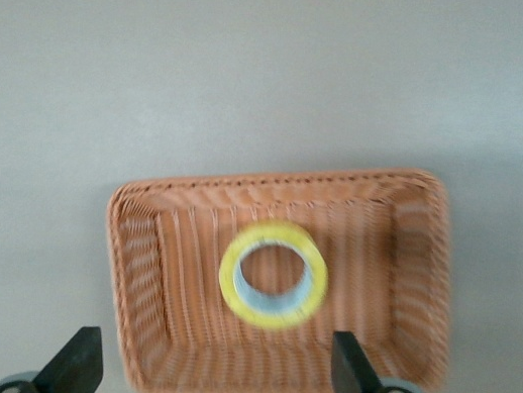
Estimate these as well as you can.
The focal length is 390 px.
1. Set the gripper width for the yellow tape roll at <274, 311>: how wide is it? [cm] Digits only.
11.4
